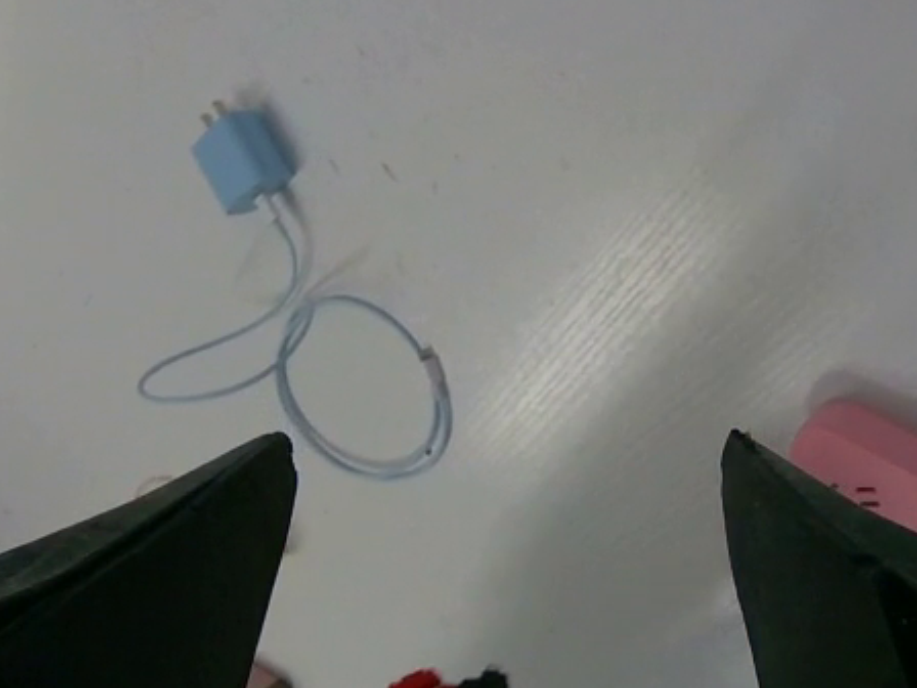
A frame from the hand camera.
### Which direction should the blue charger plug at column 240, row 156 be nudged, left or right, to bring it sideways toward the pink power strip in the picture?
right

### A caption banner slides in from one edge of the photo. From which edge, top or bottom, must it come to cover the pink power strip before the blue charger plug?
bottom

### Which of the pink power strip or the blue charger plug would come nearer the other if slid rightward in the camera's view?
the blue charger plug

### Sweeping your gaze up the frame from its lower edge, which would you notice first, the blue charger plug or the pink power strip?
the pink power strip

